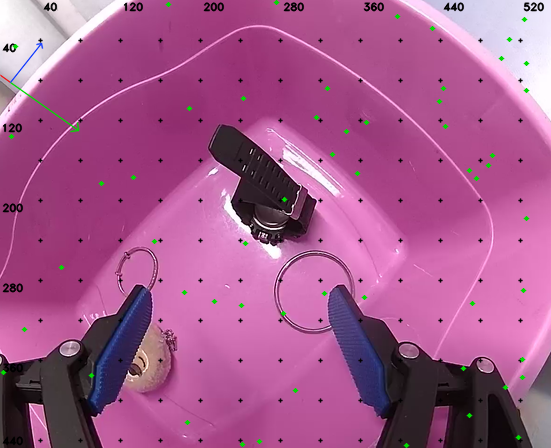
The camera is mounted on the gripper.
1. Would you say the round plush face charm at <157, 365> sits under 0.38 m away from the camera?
yes
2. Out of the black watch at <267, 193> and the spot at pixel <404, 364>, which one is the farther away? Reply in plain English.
Out of the black watch at <267, 193> and the spot at pixel <404, 364>, the one further from the camera is the black watch at <267, 193>.
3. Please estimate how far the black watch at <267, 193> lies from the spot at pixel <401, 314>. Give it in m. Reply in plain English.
Straight-line distance, the black watch at <267, 193> to the spot at pixel <401, 314>: 0.125 m.
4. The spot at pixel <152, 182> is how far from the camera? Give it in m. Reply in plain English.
The z-distance from the camera to the spot at pixel <152, 182> is 0.232 m.
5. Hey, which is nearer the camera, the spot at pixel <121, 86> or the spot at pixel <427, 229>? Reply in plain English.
The spot at pixel <121, 86> and the spot at pixel <427, 229> differ in depth, and the closer of them is the spot at pixel <121, 86>.
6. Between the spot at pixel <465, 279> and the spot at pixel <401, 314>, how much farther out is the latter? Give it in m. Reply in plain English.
The additional distance from the camera to the spot at pixel <401, 314>, beyond the spot at pixel <465, 279>, is 0.037 m.
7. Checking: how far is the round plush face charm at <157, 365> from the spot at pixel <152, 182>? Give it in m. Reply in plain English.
Measured point to point, the round plush face charm at <157, 365> and the spot at pixel <152, 182> are 0.160 m apart.
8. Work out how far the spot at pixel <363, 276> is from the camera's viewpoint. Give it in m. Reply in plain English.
From the look of it, the spot at pixel <363, 276> is 0.256 m from the camera.
